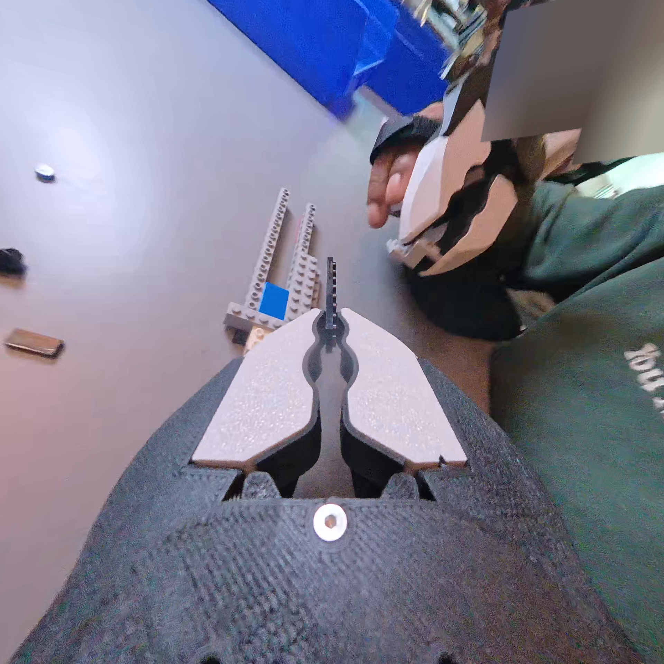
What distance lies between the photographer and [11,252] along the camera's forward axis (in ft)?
0.40

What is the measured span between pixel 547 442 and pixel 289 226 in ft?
0.87

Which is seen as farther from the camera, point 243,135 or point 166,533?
point 243,135

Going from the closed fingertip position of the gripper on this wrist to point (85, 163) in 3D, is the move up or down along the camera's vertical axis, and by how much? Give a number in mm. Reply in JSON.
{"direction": "up", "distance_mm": 92}

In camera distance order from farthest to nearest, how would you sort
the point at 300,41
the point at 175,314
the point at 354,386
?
the point at 300,41
the point at 175,314
the point at 354,386

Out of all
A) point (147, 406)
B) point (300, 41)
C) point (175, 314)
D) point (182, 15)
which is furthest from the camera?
point (300, 41)

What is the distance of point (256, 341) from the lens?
157mm

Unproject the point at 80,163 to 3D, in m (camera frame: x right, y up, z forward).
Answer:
(-0.148, 0.099, 0.164)

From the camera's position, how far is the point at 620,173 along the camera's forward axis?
13.288 feet

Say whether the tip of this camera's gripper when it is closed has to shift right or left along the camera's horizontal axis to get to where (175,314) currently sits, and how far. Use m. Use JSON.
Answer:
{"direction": "left", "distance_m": 0.087}

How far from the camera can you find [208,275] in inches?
6.94

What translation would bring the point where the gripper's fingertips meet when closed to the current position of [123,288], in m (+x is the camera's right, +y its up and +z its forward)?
(-0.110, 0.014, 0.003)

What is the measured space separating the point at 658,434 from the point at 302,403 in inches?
9.24

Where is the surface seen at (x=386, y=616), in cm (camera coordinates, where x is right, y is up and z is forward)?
(0.8, -4.1, 4.0)

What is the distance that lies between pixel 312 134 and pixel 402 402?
0.36 meters

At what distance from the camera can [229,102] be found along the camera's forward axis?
0.27 meters

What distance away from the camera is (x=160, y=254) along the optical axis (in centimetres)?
16.6

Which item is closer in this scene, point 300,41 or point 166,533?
point 166,533

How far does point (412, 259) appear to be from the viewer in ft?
0.47

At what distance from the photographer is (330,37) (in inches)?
12.65

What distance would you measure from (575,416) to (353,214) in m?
0.26

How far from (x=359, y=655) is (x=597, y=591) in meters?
0.21

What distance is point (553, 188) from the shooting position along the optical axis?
0.34m

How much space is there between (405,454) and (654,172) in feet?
20.68

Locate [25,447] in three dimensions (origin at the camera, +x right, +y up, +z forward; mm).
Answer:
(-116, -44, 105)

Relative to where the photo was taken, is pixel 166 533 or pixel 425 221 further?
pixel 425 221

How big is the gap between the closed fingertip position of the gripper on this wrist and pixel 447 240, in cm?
8.0
